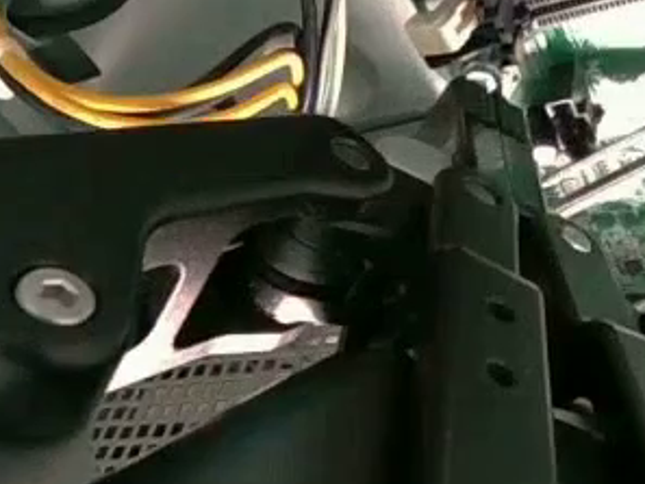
which of the surface at x=350, y=461 and the surface at x=504, y=109 does the camera see from farther away
The surface at x=504, y=109
Which has the larger depth value, the surface at x=305, y=344 or the surface at x=617, y=176?
The surface at x=617, y=176
How far does the surface at x=226, y=215 lie from the point of view of this shot?
~9.8 centimetres
